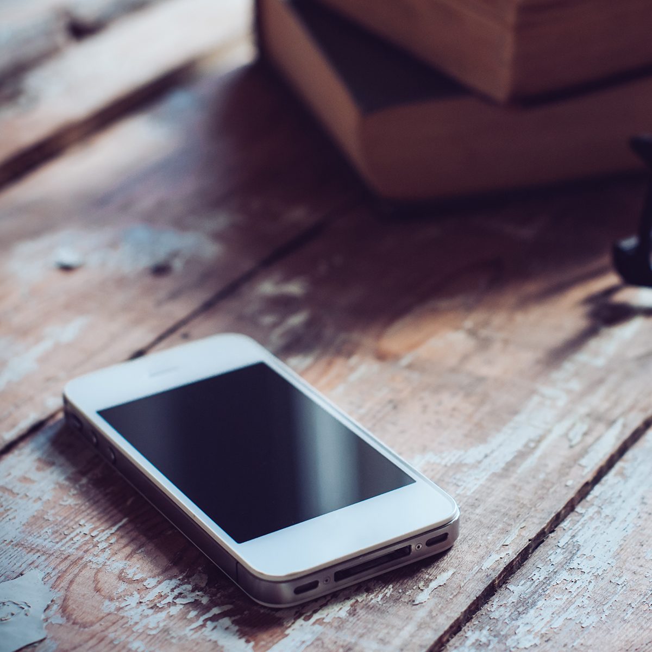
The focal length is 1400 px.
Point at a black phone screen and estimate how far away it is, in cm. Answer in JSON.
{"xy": [253, 451], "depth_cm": 39.6}
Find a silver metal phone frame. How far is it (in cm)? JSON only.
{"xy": [230, 564], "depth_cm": 36.4}
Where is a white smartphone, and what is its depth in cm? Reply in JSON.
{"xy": [259, 467], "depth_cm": 38.9}
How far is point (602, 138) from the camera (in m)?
0.535
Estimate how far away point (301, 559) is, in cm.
35.8
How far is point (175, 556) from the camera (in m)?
0.376
